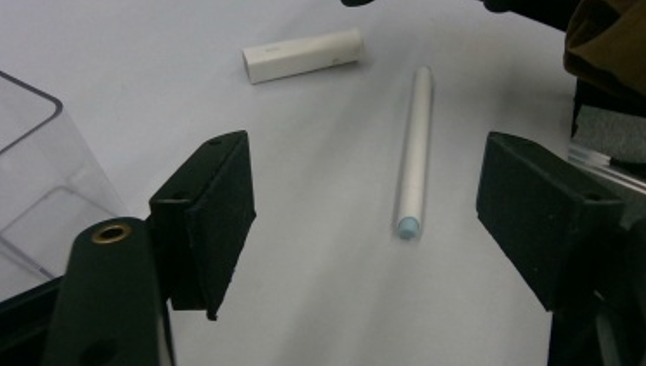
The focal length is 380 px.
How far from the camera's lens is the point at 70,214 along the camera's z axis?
0.157m

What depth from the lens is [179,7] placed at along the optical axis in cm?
32.8

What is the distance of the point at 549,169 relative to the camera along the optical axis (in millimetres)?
82

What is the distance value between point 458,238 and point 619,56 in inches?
5.69

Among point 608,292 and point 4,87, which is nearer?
point 608,292

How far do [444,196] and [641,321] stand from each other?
0.562ft

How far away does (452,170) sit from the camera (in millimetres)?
242

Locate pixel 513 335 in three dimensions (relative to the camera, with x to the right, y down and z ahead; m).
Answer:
(0.095, 0.076, 0.183)

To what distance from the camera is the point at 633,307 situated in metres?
0.065

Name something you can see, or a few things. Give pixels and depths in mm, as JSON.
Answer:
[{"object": "silver pen", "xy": [414, 153], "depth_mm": 236}, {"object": "block", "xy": [302, 52], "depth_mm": 271}]

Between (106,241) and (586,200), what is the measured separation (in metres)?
0.092

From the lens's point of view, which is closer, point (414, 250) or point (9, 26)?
point (414, 250)

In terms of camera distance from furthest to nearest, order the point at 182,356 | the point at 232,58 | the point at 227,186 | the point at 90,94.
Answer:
the point at 232,58, the point at 90,94, the point at 182,356, the point at 227,186

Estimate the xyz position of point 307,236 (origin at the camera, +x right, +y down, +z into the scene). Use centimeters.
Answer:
(-0.8, 2.9, 20.8)

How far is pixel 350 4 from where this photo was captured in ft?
0.545

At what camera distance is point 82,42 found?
0.957 ft

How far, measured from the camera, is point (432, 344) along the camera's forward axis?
179 mm

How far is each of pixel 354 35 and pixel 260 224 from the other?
0.162 m
